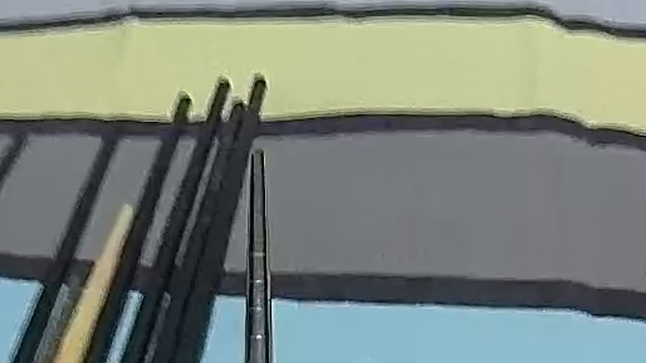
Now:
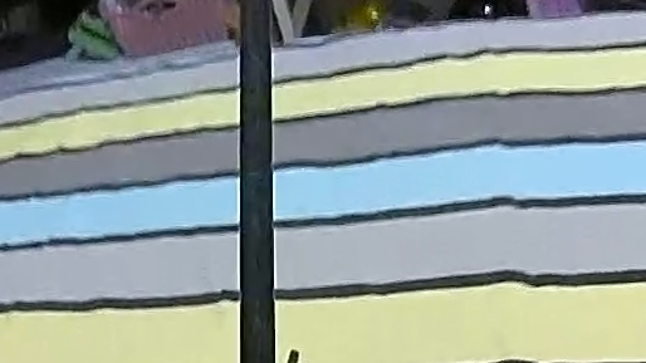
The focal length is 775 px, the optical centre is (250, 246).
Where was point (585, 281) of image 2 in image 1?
[636, 35]
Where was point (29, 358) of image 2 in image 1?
out of view
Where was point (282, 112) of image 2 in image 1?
out of view
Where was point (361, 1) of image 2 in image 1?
out of view
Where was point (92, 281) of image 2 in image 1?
out of view
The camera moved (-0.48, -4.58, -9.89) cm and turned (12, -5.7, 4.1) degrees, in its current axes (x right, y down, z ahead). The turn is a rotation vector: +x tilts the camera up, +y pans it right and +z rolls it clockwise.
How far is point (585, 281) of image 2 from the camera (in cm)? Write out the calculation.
Same point in image 1: (636, 35)
Lens distortion: too large to triangulate
Estimated depth ~ 31.1 cm
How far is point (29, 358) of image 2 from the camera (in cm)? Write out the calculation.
Same point in image 1: out of view, so can't triangulate
Estimated depth ~ 37.8 cm
